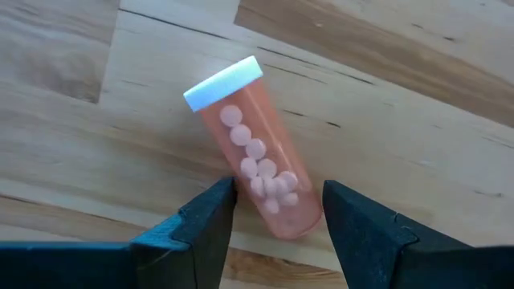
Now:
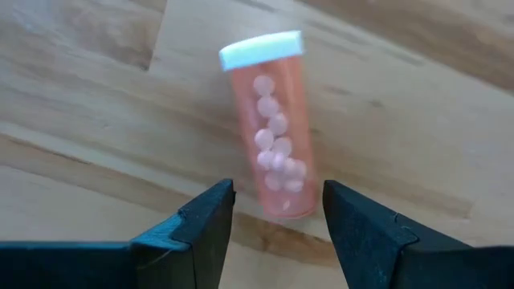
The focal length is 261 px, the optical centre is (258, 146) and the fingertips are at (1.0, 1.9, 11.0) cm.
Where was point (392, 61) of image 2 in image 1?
[345, 82]
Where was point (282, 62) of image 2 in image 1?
[245, 89]
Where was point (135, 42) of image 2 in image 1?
[81, 74]
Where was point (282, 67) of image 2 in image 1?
[247, 95]
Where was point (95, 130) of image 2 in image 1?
[44, 168]
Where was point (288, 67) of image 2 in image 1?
[251, 93]
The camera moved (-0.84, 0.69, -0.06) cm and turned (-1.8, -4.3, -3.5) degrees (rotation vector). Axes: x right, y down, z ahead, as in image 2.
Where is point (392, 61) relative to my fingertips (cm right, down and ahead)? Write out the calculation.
In image 1: (345, 82)
Lens distortion: small
Without the rotation = (345, 82) rotated by (1.8, 4.3, 3.5) degrees = (372, 77)
Shift in x = 372 - 392 = -20 px
Pixels from centre = 372 - 258 = 114 px
Depth = (focal length * move right - pixels from centre * move ahead) / shift = (261 * (-0.84) - 114 * (-0.06)) / (-20) = (-219.24 - (-6.84)) / (-20) = -212.4 / (-20) = 10.6 cm
Right of the camera = (x - centre x) * depth / focal length = (392 - 258) * 10.6 / 261 = 5.4 cm
Down from the camera = (y - centre y) * depth / focal length = (61 - 146) * 10.6 / 261 = -3.5 cm
Offset = (right, down, depth) - fingertips = (5.4, -3.5, 10.6) - (1.0, 1.9, 11.0) = (4.4, -5.4, -0.4) cm
Between the fingers? no
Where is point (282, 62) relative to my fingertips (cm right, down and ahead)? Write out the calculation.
In image 1: (245, 89)
Lens distortion: small
Without the rotation = (245, 89) rotated by (1.8, 4.3, 3.5) degrees = (268, 80)
Shift in y = 80 - 62 = 18 px
Pixels from centre = 80 - 146 = -66 px
Depth = (focal length * move down - pixels from centre * move ahead) / shift = (261 * 0.69 - (-66) * (-0.06)) / 18 = (180.09 - 3.96) / 18 = 176.13 / 18 = 9.8 cm
Right of the camera = (x - centre x) * depth / focal length = (282 - 258) * 9.8 / 261 = 0.9 cm
Down from the camera = (y - centre y) * depth / focal length = (62 - 146) * 9.8 / 261 = -3.2 cm
Offset = (right, down, depth) - fingertips = (0.9, -3.2, 9.8) - (1.0, 1.9, 11.0) = (-0.1, -5.1, -1.2) cm
Between the fingers? no
